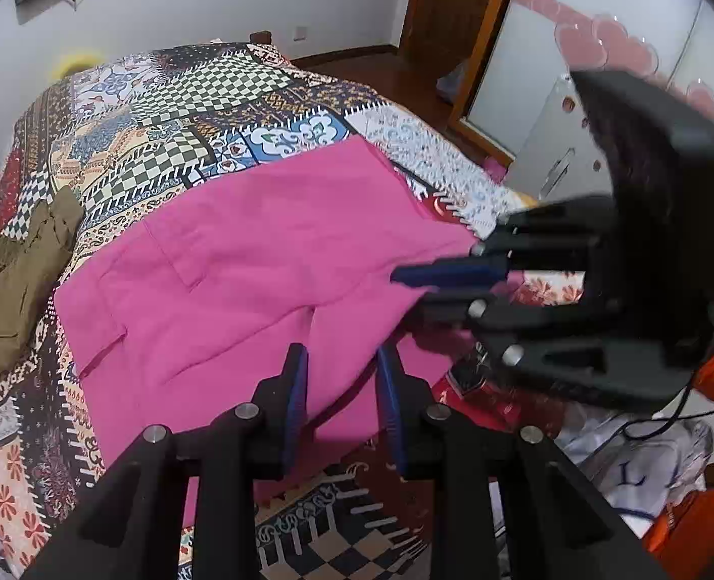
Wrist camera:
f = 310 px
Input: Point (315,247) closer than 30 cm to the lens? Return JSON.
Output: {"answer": true}
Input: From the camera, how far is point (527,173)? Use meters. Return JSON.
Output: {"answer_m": 0.904}
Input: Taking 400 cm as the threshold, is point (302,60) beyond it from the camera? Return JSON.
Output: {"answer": false}
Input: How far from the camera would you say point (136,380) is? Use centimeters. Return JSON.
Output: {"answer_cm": 12.8}
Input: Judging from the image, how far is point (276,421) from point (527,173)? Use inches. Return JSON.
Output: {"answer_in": 44.0}
